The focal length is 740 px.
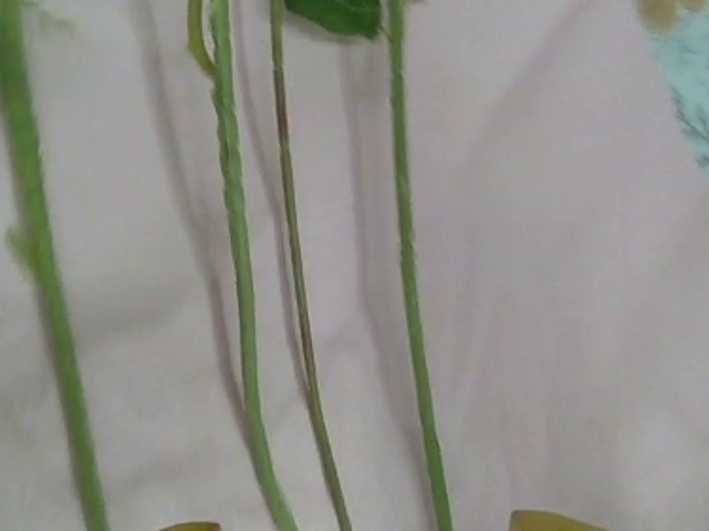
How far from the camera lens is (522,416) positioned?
31.4 centimetres

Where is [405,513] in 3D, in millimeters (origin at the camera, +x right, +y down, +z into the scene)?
(19, 93, 273)

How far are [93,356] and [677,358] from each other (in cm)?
30.4

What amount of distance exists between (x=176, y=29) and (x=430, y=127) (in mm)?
104

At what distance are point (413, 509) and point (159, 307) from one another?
127 mm

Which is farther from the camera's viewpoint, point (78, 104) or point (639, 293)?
point (639, 293)

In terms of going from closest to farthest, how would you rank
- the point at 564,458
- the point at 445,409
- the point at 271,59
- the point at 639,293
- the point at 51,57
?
the point at 51,57 < the point at 271,59 < the point at 445,409 < the point at 564,458 < the point at 639,293

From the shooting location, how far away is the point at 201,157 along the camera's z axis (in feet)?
0.739

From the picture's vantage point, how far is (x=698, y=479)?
15.67 inches

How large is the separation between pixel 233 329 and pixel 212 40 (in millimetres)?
87

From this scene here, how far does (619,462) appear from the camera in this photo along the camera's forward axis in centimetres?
35.7

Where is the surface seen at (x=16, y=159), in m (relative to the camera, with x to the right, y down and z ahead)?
(-0.089, -0.028, 0.193)

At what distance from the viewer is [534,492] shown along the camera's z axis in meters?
0.318

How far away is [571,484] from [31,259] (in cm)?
25.3

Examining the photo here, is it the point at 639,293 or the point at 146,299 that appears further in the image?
the point at 639,293

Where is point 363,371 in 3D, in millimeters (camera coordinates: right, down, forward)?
(3, 38, 262)

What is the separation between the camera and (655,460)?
376 millimetres

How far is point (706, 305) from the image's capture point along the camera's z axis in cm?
39.8

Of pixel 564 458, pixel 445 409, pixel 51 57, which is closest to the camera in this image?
pixel 51 57

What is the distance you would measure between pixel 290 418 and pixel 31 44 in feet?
0.446

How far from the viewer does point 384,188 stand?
0.269 m

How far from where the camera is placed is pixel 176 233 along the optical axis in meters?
0.220

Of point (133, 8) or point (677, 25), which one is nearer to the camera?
point (133, 8)
